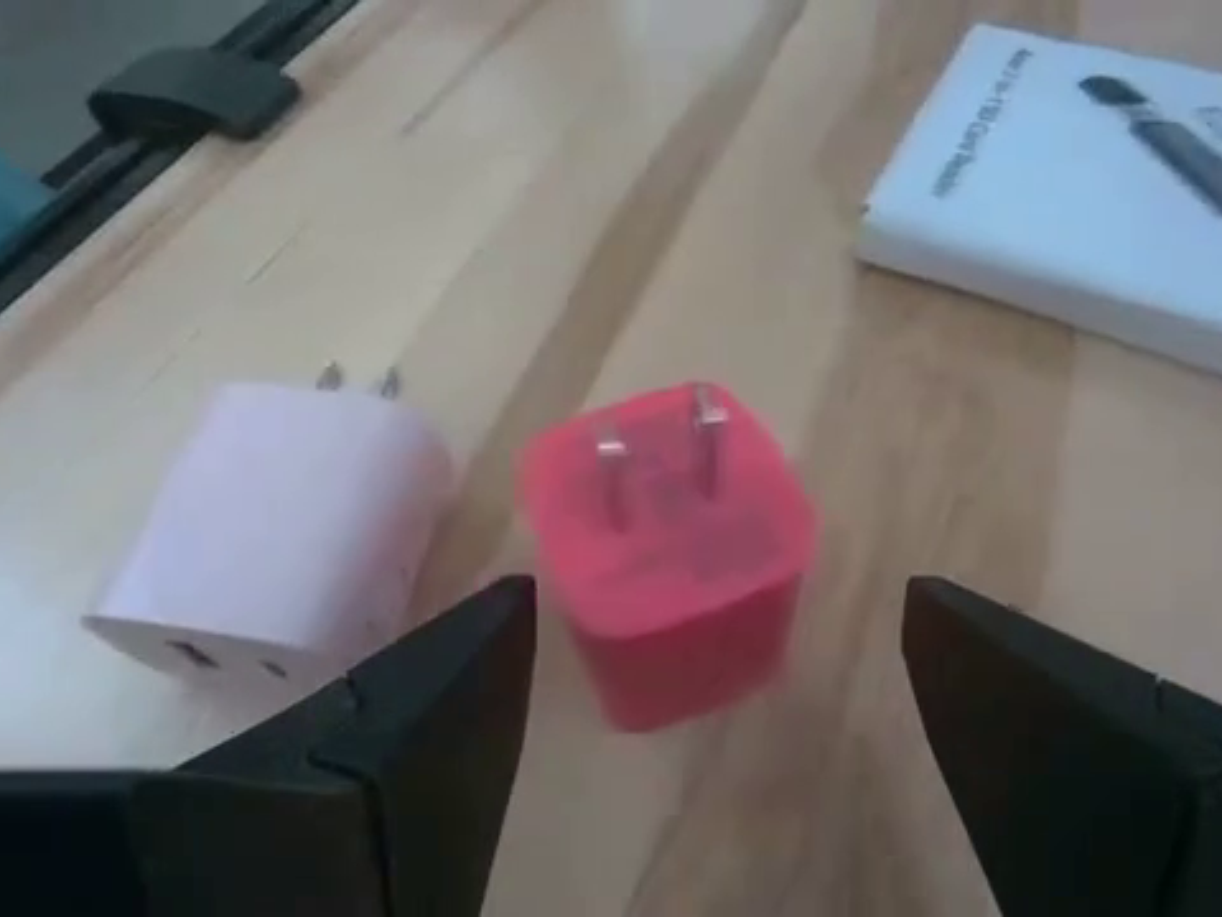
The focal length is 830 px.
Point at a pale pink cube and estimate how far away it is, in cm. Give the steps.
Location: (283, 533)
Edges: (168, 471), (405, 611)
Apparent span = sqrt((405 - 168)**2 + (611 - 471)**2) = 275 px
Real span ~ 4.3 cm
Distance = focal length * real span / apparent span = 830 * 4.3 / 275 = 13.0 cm
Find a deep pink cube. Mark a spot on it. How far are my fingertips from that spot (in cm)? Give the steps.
Where the fingertips would meet: pixel (724, 605), depth ~ 10.9 cm
Deep pink cube: pixel (668, 546), depth ~ 10.5 cm
Ahead = object depth - fingertip depth = 10.5 - 10.9 = -0.4 cm
Right of the fingertips ~ -0.7 cm
Down from the fingertips ~ -0.8 cm
Distance = sqrt(ahead**2 + right**2 + down**2) = sqrt((-0.4)**2 + (-0.7)**2 + (-0.8)**2) = 1.1 cm
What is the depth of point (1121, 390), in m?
0.16
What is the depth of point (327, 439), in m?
0.13
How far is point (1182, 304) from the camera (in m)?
0.15
